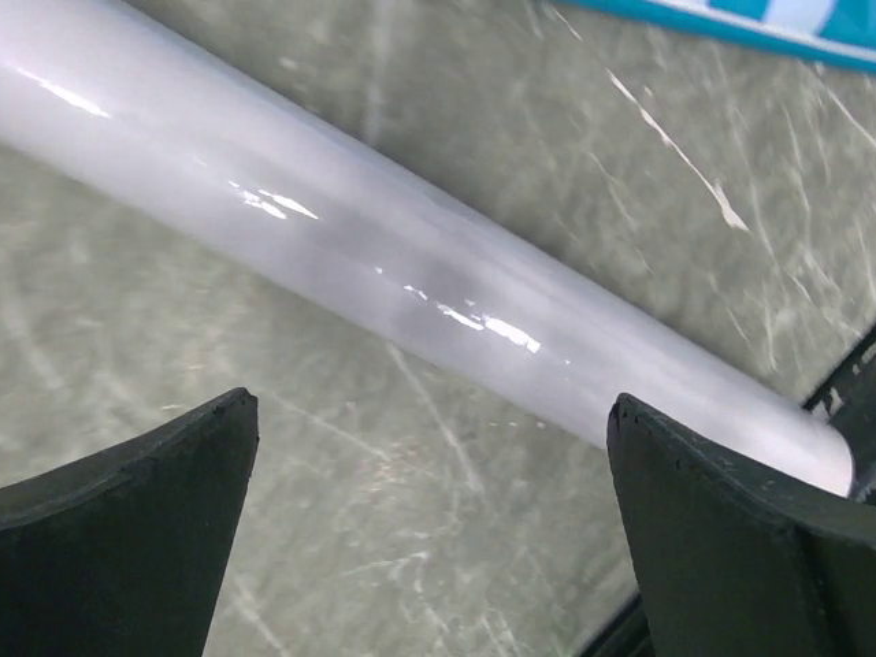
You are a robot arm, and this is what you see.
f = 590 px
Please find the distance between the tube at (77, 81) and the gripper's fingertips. 15.5 centimetres
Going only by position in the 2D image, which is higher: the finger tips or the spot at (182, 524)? the finger tips
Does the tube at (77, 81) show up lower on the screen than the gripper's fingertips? no
